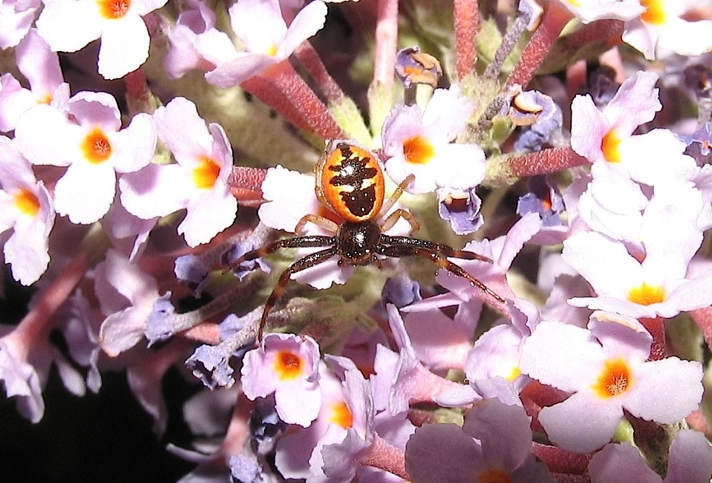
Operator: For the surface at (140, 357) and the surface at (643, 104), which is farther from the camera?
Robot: The surface at (140, 357).
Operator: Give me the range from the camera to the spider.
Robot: Roughly 0.096 metres.
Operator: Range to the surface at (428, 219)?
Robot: Roughly 0.098 metres.
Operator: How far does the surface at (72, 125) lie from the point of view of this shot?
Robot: Roughly 0.090 metres.
